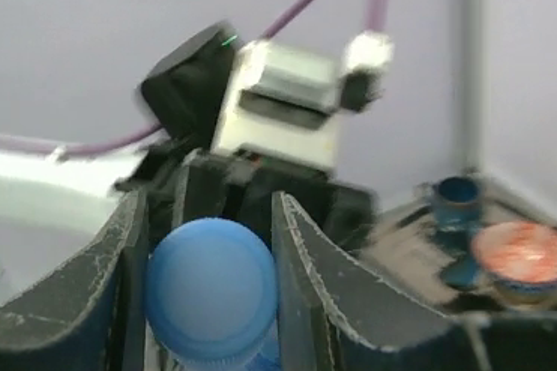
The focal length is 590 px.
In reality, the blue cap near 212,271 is 19 millimetres wide.
